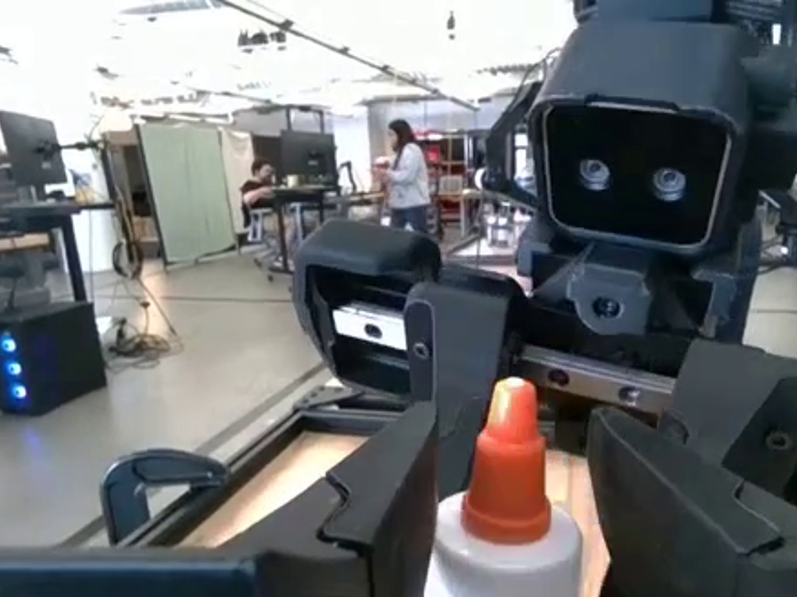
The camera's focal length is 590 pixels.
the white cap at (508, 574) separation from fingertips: 0.03 m.
